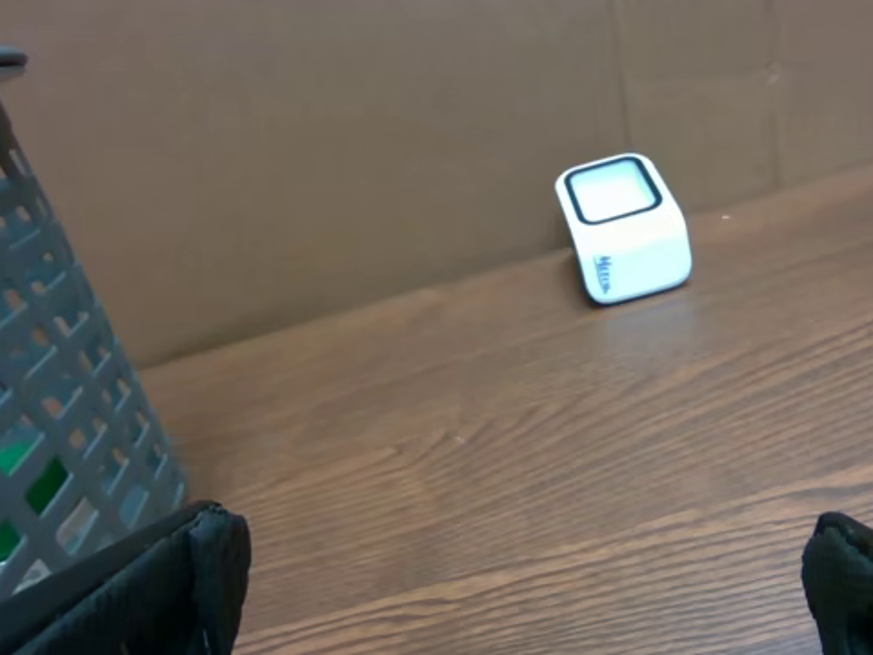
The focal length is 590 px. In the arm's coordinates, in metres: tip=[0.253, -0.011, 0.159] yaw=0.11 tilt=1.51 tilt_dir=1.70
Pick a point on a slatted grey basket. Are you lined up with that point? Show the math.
Slatted grey basket: pixel (59, 473)
Where the gripper would land if lowered vertically: below the picture
Gap right in the picture ≈ -0.218 m
Gap up in the picture ≈ 0.123 m
Picture right, in the arm's axes = (cos(yaw), sin(yaw)) = (cos(0.11), sin(0.11)) = (0.994, 0.110)
Picture up, in the arm's axes = (-sin(yaw), cos(yaw)) = (-0.110, 0.994)
Move = gap right · picture right + gap up · picture up = -0.218 · (0.994, 0.110) + 0.123 · (-0.110, 0.994) = (-0.230, 0.098) m
New position = tip + move = (0.253, -0.011) + (-0.230, 0.098) = (0.023, 0.087) m
Length of the move = √((-0.230)² + 0.098²) = 0.250 m
Lined up (within 0.02 m)? 0.250 ≥ 0.02, so no
